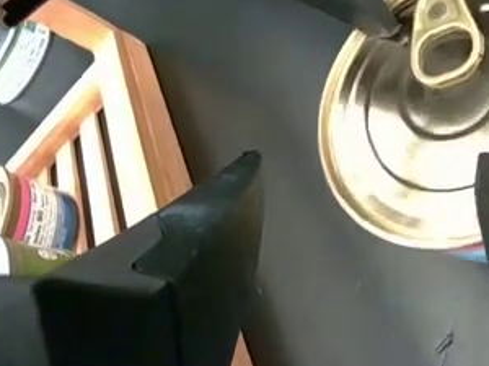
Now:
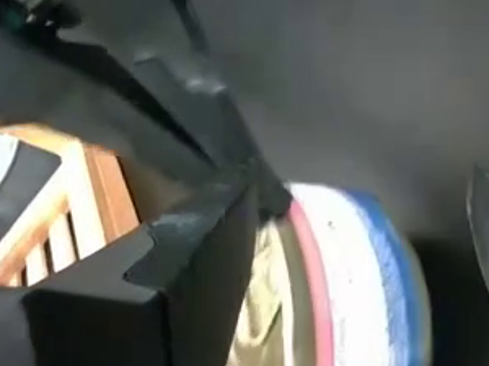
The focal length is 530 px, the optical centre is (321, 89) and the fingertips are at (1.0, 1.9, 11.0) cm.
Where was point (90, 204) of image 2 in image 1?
[123, 98]
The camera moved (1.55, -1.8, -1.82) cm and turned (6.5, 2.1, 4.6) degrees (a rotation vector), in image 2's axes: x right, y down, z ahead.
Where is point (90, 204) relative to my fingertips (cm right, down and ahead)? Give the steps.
Match in image 1: (123, 98)
Lens distortion: small
With the camera's turn undone = (123, 98) rotated by (-6.5, -2.1, -4.6) degrees = (102, 176)
Parallax in y = 176 − 204 = -28 px
Pixels from centre = 176 − 89 = 87 px
Depth = (focal length × move down − pixels from centre × move ahead) ÷ parallax = (530 × (-1.8) − 87 × (-1.82)) ÷ (-28) = (-954 − (-158.34)) ÷ (-28) = -795.66 ÷ (-28) = 28.4 cm
Right of the camera = (x − centre x) × depth ÷ focal length = (90 − 321) × 28.4 ÷ 530 = -12.4 cm
Down from the camera = (y − centre y) × depth ÷ focal length = (204 − 89) × 28.4 ÷ 530 = 6.2 cm
From the fingertips = (right, down, depth) − fingertips = (-12.4, 6.2, 28.4) − (1.0, 1.9, 11.0) = (-13.4, 4.3, 17.4) cm
Between the fingers? no
